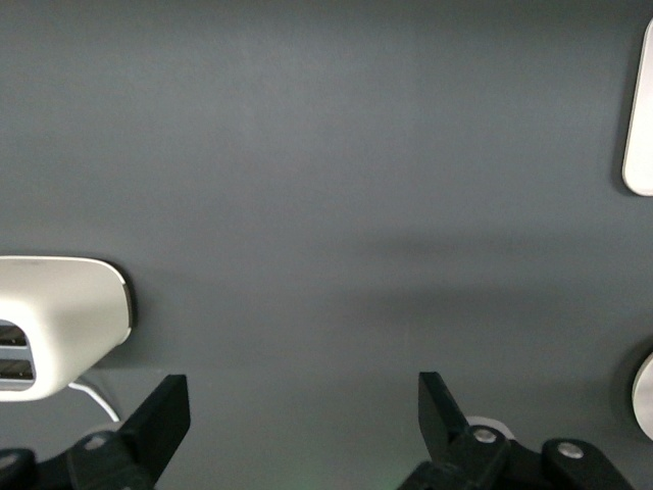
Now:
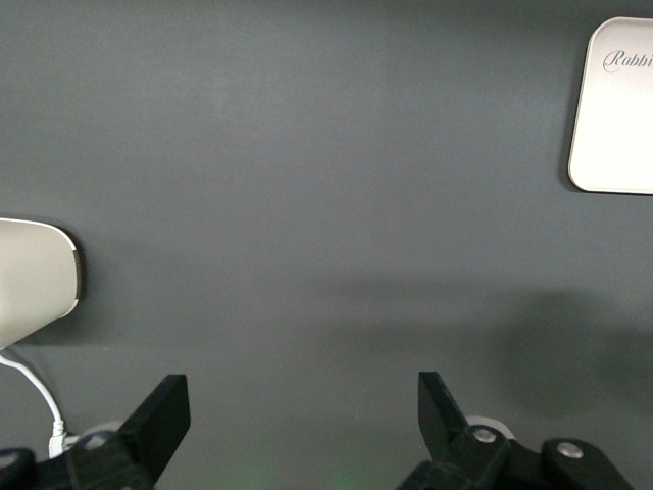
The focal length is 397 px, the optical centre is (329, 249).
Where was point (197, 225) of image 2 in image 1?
[235, 253]
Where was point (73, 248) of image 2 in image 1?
[123, 282]
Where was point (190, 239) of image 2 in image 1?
[230, 267]
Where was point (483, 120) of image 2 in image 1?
[524, 128]
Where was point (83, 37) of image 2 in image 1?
[115, 81]
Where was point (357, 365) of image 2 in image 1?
[401, 382]
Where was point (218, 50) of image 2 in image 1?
[244, 80]
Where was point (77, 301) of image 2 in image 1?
[130, 329]
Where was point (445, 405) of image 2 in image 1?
on the gripper
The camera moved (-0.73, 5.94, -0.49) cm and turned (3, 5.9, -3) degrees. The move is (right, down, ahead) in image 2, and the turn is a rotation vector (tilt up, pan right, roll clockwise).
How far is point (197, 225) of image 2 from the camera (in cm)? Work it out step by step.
Match in image 1: (235, 253)
Lens distortion: small
Corrected for the turn = (235, 253) rotated by (-3, -5.9, 3) degrees = (190, 268)
Shift in y = 268 - 225 = 43 px
Pixels from centre = 268 - 249 = 19 px
Depth = (focal length * move down - pixels from centre * move ahead) / shift = (397 * 5.94 - 19 * (-0.49)) / 43 = (2358.18 - (-9.31)) / 43 = 2367.49 / 43 = 55.1 cm
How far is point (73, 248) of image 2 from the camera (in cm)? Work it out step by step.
Match in image 1: (123, 282)
Lens distortion: small
Corrected for the turn = (123, 282) rotated by (-3, -5.9, 3) degrees = (65, 293)
Shift in y = 293 - 248 = 45 px
Pixels from centre = 293 - 249 = 44 px
Depth = (focal length * move down - pixels from centre * move ahead) / shift = (397 * 5.94 - 44 * (-0.49)) / 45 = (2358.18 - (-21.56)) / 45 = 2379.74 / 45 = 52.9 cm
